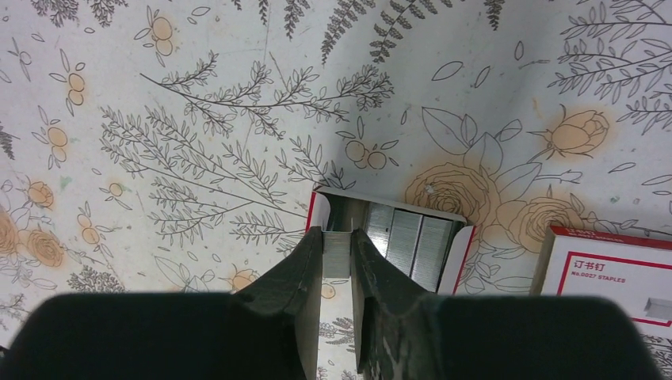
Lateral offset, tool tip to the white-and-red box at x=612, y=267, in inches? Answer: right 4.2 in
